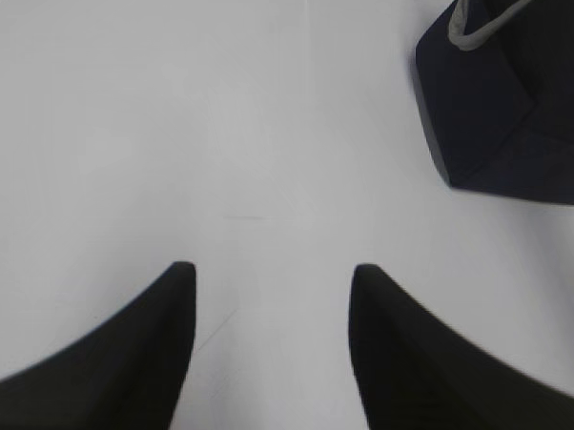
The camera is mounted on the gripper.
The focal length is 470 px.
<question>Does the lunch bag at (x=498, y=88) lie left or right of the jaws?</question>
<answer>Right</answer>
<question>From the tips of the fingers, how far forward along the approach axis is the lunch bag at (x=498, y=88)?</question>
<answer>Approx. 30.7 centimeters</answer>
